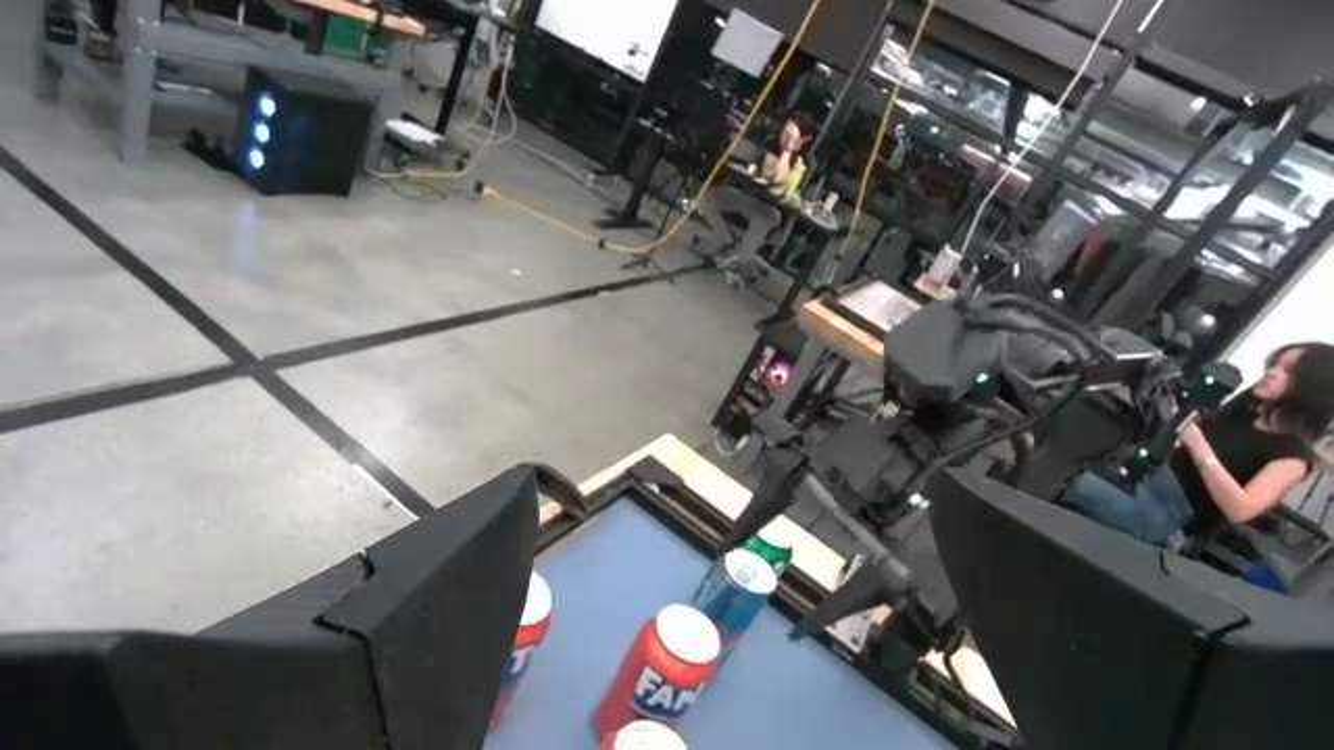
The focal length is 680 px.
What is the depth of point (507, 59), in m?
4.646
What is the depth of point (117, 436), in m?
1.580
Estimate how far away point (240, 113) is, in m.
2.757
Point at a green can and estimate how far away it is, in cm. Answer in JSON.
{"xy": [772, 551], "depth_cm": 66.4}
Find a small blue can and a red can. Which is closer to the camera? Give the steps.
Small blue can: at (734, 592), depth ≈ 58.7 cm
Red can: at (670, 665), depth ≈ 49.8 cm
Comparison: 49.8 < 58.7
Closer: red can
